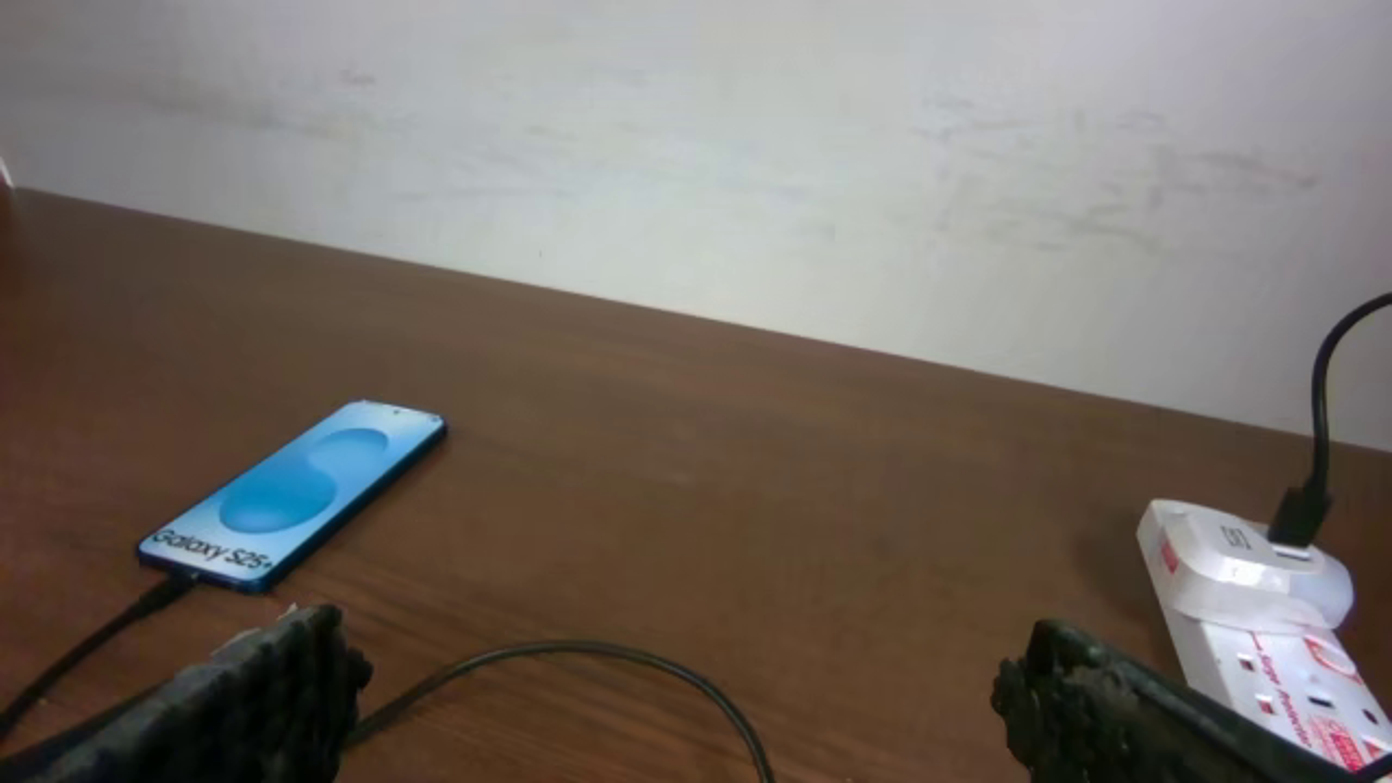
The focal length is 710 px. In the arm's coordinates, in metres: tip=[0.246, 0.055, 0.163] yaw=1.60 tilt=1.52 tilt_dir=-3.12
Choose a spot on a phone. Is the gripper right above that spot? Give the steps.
Phone: pixel (240, 540)
Spot straight below the gripper: below the picture
Offset right in the picture ~ -0.211 m
Offset up in the picture ~ 0.199 m
Picture right, in the arm's axes = (cos(yaw), sin(yaw)) = (cos(1.60), sin(1.60)) = (-0.029, 1.000)
Picture up, in the arm's axes = (-sin(yaw), cos(yaw)) = (-1.000, -0.029)
Move = offset right * picture right + offset up * picture up = -0.211 * (-0.029, 1.000) + 0.199 * (-1.000, -0.029) = (-0.193, -0.217) m
Target = tip + move = (0.246, 0.055) + (-0.193, -0.217) = (0.053, -0.162) m
Distance to move = sqrt((-0.193)**2 + (-0.217)**2) = 0.290 m
Lined up (within 0.02 m)? 0.290 >= 0.02, so no
